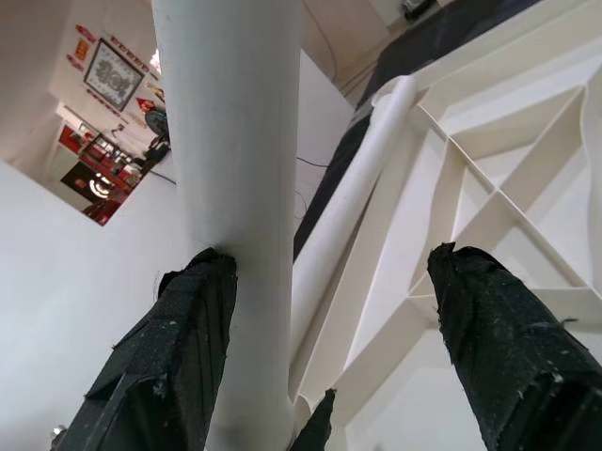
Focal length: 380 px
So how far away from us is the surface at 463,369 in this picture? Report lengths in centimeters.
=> 8.5 centimeters
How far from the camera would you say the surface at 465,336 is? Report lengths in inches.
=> 3.3 inches
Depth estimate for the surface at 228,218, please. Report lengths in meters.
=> 0.098 meters
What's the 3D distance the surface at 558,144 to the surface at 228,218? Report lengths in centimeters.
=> 24.3 centimeters
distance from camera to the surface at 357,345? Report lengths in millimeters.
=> 277 millimeters
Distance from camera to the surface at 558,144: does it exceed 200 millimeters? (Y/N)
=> Y
